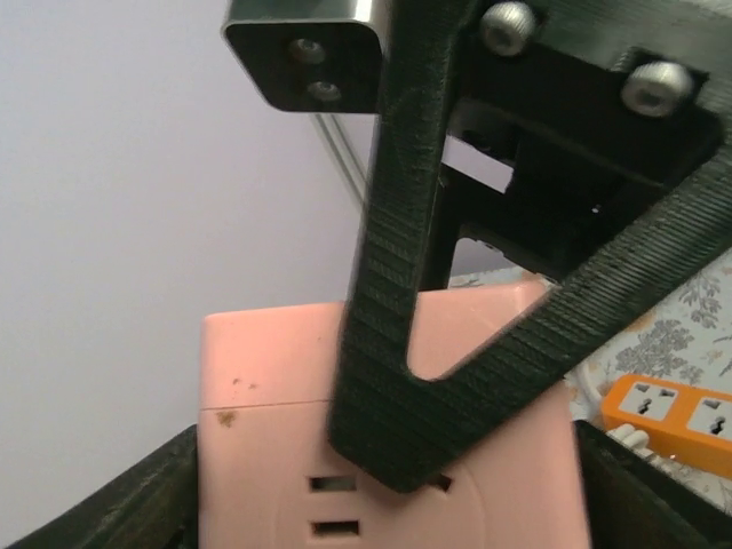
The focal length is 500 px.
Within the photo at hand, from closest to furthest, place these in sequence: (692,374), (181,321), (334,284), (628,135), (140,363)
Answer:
(628,135) → (692,374) → (140,363) → (181,321) → (334,284)

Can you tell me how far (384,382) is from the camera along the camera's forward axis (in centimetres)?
7.0

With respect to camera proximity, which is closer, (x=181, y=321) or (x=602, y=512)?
(x=602, y=512)

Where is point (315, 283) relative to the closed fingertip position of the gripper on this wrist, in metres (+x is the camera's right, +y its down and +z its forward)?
(-0.077, -0.022, 0.619)

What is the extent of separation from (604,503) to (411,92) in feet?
0.23

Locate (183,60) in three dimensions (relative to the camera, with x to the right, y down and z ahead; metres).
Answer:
(-0.216, -0.253, 0.587)

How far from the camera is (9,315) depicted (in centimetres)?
41.3

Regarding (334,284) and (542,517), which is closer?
(542,517)

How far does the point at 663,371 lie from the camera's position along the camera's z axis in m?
0.43

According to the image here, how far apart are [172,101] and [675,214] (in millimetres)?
601

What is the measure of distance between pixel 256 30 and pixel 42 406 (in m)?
0.43

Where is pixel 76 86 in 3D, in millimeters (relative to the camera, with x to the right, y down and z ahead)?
(-281, -182, 483)

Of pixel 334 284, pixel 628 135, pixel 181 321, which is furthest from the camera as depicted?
pixel 334 284

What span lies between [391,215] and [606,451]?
0.165ft

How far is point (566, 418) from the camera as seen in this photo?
0.07m

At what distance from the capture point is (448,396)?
6.8cm

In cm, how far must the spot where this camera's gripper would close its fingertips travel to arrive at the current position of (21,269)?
44.6

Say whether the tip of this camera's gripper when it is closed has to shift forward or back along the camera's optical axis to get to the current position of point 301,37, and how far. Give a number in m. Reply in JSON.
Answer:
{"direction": "forward", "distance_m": 0.029}

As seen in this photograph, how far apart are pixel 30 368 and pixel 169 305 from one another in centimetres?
14.1

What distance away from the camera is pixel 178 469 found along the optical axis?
3.03 inches

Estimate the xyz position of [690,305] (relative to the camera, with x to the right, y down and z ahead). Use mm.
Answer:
(324, 31, 483)

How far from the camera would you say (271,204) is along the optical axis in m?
0.67

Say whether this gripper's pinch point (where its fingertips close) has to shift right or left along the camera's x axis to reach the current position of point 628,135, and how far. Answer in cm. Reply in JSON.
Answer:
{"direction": "right", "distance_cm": 3.3}

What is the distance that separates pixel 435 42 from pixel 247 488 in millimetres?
72

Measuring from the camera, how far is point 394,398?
0.228 ft

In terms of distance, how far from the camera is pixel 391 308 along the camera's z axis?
7.1 centimetres

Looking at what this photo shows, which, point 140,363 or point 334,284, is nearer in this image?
point 140,363
